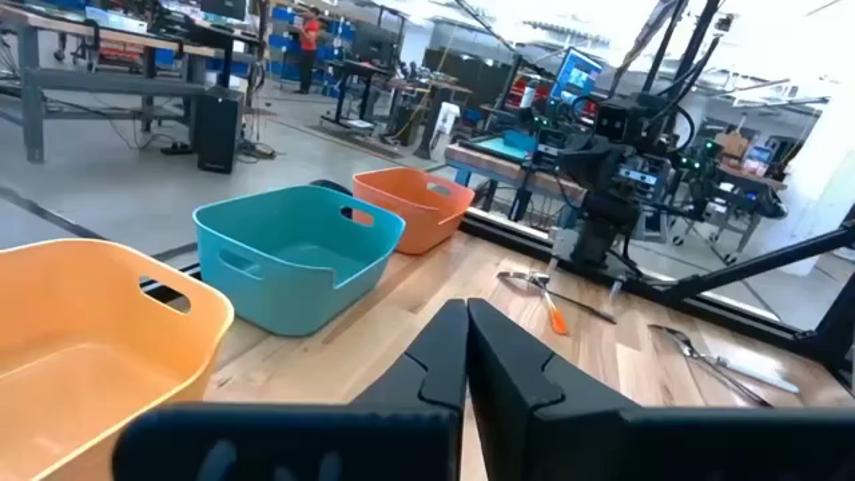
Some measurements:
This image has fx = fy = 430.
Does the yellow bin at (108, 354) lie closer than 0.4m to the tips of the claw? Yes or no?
yes
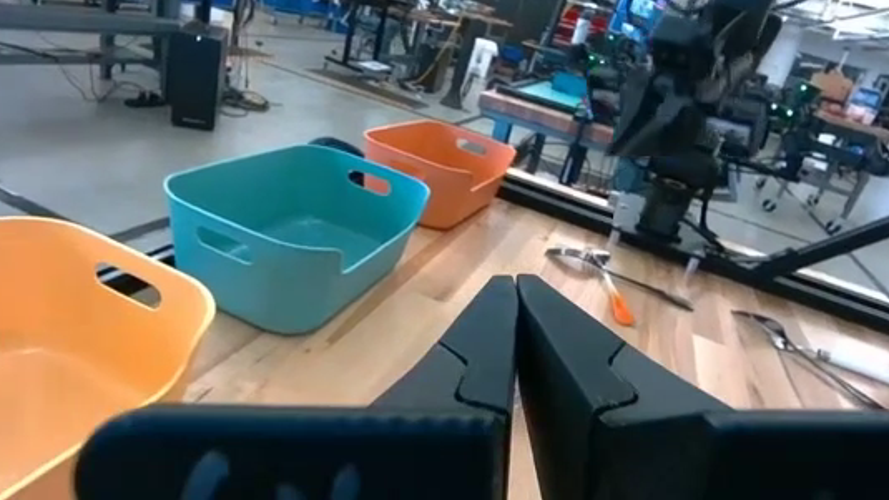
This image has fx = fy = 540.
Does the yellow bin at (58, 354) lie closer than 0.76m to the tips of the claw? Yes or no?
yes
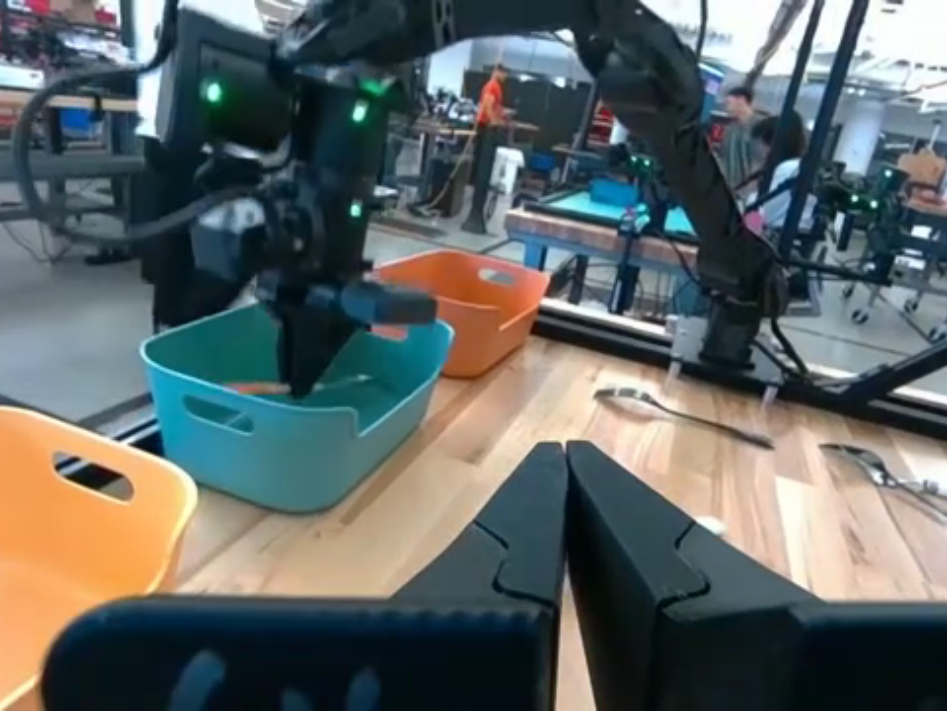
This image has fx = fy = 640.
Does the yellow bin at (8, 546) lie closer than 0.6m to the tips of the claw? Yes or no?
yes
